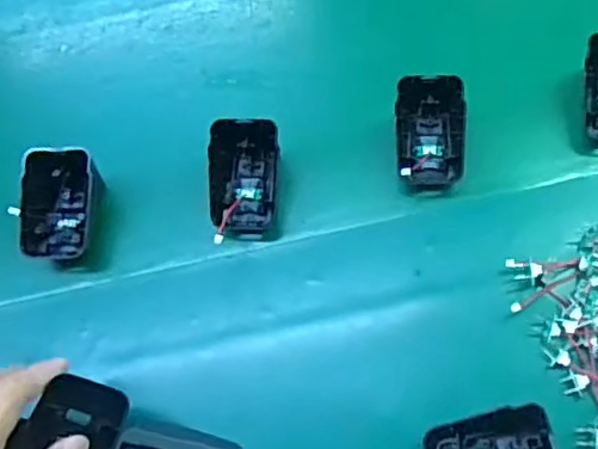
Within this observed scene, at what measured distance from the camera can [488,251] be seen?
415 millimetres

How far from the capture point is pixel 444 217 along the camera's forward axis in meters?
0.427

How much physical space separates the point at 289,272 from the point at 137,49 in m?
0.226

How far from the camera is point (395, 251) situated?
0.426 meters

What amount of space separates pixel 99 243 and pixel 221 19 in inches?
7.69

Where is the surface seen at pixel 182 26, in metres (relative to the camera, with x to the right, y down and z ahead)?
(-0.089, -0.155, 0.542)

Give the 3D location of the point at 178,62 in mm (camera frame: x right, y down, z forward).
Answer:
(-89, -122, 524)

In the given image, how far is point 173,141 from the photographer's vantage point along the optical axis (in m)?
0.506

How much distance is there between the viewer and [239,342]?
0.422 m

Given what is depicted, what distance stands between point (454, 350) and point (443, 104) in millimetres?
157

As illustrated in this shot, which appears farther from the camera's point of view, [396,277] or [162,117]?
[162,117]

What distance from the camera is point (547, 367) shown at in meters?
0.383

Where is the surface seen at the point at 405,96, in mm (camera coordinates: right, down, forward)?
(70, -83, 434)

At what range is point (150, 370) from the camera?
0.425 metres

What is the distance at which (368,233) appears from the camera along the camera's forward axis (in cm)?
43.1

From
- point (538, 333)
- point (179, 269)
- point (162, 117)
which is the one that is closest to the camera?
point (538, 333)

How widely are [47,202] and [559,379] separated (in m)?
0.335

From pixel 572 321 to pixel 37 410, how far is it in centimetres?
29.0

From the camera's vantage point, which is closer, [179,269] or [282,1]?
[179,269]

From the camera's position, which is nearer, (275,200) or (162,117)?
(275,200)

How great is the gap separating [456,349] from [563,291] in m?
0.072

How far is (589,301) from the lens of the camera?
383 mm

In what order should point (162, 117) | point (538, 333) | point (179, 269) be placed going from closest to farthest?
1. point (538, 333)
2. point (179, 269)
3. point (162, 117)
